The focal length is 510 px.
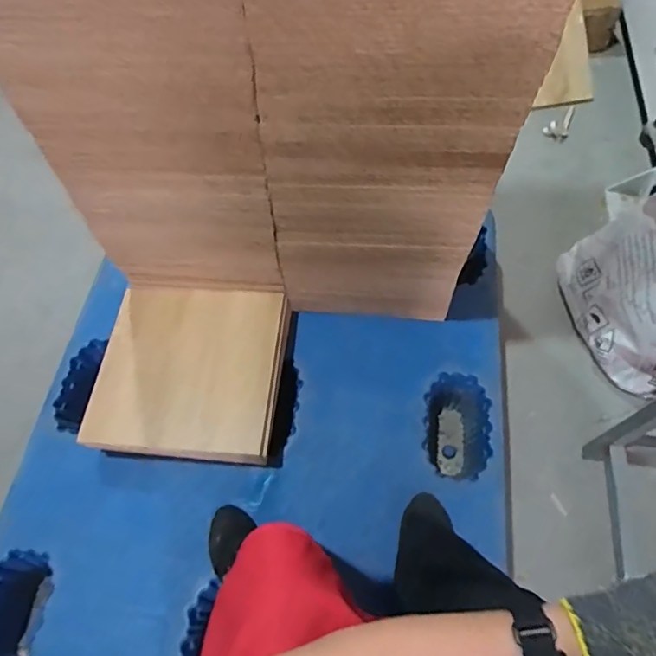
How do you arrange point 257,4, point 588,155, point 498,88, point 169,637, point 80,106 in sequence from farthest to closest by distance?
1. point 588,155
2. point 169,637
3. point 80,106
4. point 498,88
5. point 257,4

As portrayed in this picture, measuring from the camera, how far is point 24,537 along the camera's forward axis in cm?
100.3

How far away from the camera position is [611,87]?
1746 mm

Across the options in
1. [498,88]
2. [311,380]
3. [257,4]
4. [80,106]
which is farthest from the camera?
[311,380]

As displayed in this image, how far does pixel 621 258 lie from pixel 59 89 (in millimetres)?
1143

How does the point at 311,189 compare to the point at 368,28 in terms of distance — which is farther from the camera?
the point at 311,189

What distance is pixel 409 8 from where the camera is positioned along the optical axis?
56.7 cm

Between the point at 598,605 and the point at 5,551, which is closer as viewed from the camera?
the point at 598,605

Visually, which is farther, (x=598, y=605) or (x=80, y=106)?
(x=80, y=106)

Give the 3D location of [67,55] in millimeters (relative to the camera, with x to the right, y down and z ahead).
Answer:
(-336, -351, 653)

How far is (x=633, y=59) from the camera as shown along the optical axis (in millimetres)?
1684

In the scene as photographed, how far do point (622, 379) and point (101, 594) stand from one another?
1214mm

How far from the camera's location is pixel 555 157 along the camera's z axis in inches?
61.70

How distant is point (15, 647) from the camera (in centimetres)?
102.7

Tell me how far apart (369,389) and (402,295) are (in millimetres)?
219

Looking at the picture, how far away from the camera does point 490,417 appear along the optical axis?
107.8 cm

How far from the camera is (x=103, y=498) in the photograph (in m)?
1.004

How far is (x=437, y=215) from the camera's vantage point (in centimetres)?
86.5

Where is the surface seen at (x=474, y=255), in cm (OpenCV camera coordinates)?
(36.6, -18.0, 126.6)

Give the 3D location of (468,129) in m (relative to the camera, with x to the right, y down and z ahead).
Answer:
(0.196, -0.277, 0.707)

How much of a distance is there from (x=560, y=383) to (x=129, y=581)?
104.6cm

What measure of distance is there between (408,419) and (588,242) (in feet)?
2.178

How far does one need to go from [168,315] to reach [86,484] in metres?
0.378
